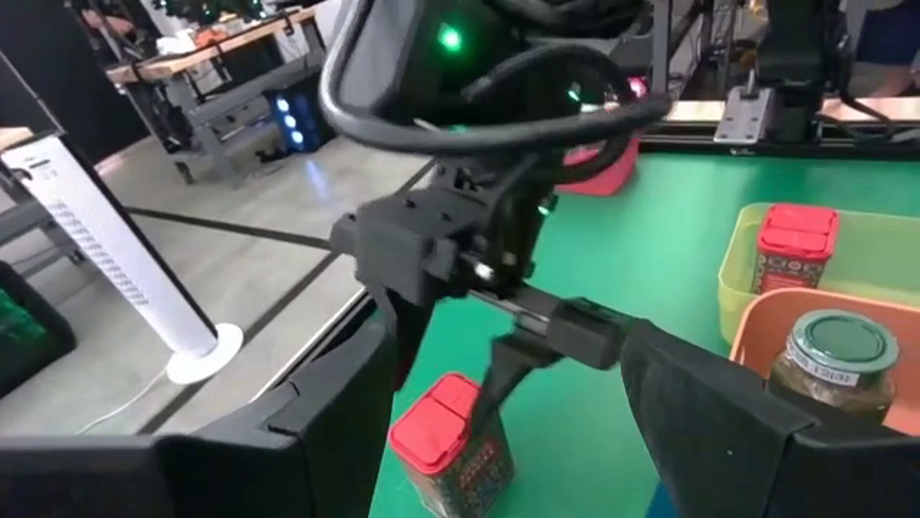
What is the up/down distance the TCP must travel in the tool frame to align with the green-lidded jar at (835, 361)? No need to be exact. Answer: down 7 centimeters
How far is the orange tray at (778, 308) from where the fingertips are? No need to be exact. Answer: 30 centimeters
How far does the green-lidded jar at (835, 361) sit to either side of the jaws? No need to be exact. Answer: right 18 centimeters
What's the approach-axis offset to the green-lidded jar at (835, 361) from the fingertips? No need to be exact. Answer: 11 centimeters
